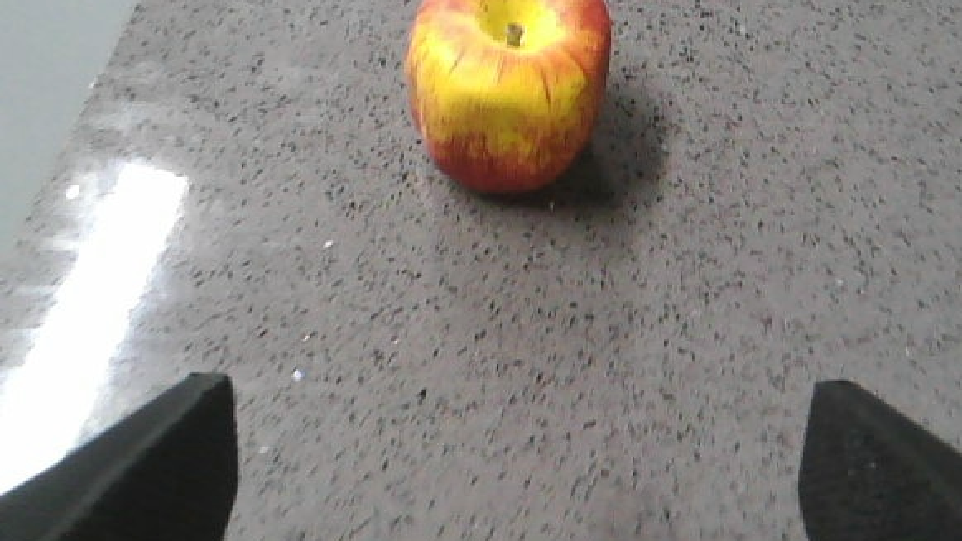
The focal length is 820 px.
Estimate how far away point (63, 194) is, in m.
0.286
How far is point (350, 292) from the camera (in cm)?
28.3
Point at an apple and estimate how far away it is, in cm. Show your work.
Pixel: (509, 42)
Opposite edges: (406, 56), (604, 84)
Size in the image = √((604 − 406)² + (84 − 56)²) = 200 px
True size ≈ 6.3 cm
Depth = focal length × true size / size in the image = 820 × 6.3 / 200 = 25.8 cm
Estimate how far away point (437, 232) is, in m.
0.294
